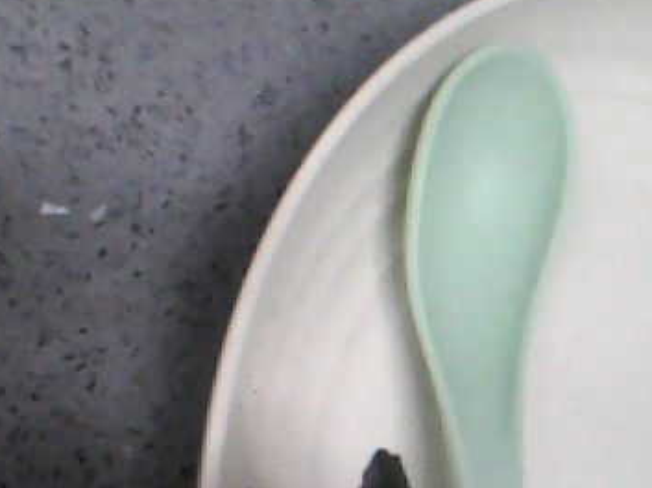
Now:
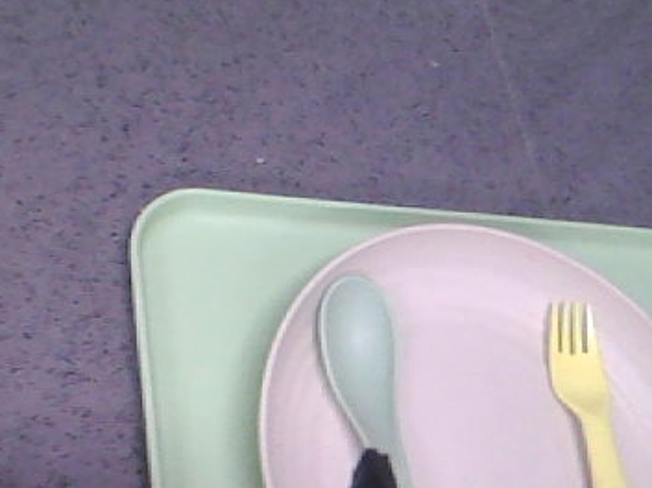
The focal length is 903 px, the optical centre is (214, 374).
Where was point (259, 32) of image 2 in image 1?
out of view
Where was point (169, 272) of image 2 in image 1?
out of view
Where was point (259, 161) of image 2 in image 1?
out of view
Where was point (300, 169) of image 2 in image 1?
out of view
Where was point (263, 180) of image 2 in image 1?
out of view
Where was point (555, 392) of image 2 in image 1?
out of view
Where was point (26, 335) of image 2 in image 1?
out of view
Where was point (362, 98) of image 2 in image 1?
out of view
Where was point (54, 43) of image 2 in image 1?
out of view
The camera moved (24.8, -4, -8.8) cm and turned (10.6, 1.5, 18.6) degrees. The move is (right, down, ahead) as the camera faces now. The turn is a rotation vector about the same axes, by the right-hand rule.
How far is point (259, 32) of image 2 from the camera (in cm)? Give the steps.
In image 1: out of view, so can't triangulate
Depth by eye: about 45.8 cm
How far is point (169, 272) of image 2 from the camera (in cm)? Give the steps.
In image 1: out of view, so can't triangulate
Depth by eye: about 38.2 cm
